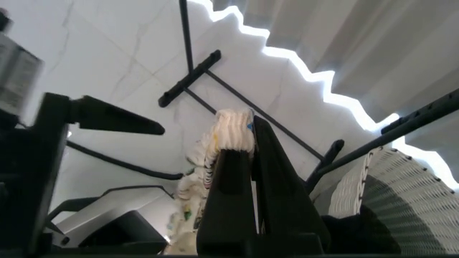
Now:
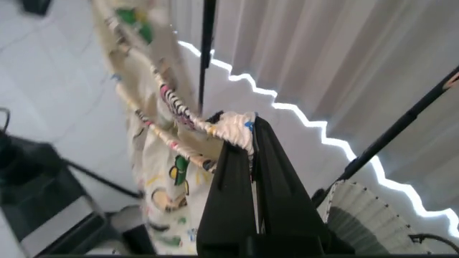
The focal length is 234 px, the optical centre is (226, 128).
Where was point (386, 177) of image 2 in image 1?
hidden
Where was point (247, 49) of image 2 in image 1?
out of view
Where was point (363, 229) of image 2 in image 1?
[395, 198]
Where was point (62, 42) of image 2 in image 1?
out of view
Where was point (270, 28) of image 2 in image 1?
out of view
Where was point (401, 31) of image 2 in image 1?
out of view
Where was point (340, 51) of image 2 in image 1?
out of view
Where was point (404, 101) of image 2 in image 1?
out of view
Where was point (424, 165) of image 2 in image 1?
out of view
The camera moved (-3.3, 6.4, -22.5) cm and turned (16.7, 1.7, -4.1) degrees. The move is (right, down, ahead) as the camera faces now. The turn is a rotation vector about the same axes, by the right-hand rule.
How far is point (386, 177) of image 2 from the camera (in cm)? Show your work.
Same point in image 1: hidden, so can't triangulate
Depth ≈ 133.6 cm
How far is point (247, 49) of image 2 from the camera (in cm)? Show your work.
Same point in image 1: out of view, so can't triangulate
Depth ≈ 166.8 cm
